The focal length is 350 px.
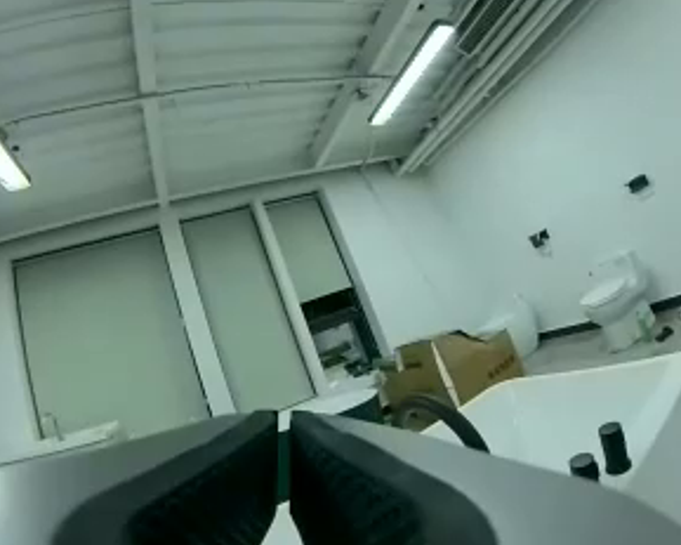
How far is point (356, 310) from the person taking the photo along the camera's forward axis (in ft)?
13.31

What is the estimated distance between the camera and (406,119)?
394.3cm

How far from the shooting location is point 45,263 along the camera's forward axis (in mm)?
2767

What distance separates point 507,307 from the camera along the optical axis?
3945 mm

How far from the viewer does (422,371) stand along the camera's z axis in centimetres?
276.8

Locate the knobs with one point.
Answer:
(613, 447)

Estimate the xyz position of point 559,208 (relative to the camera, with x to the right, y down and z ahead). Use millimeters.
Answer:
(2166, -576, 3265)

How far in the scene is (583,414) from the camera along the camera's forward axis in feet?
3.30

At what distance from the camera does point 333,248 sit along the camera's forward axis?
4086 mm

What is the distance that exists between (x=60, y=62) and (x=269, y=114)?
5.845ft

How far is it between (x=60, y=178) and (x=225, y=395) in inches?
95.34

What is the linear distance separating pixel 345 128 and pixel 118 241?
2.65 metres

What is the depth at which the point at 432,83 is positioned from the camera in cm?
342.4

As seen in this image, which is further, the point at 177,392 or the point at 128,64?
the point at 177,392

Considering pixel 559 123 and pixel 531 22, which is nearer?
pixel 531 22

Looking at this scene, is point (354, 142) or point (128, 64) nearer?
point (128, 64)

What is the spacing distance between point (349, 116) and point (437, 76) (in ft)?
3.29

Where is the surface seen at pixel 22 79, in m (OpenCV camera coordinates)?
(-1.860, -1.121, 1.403)
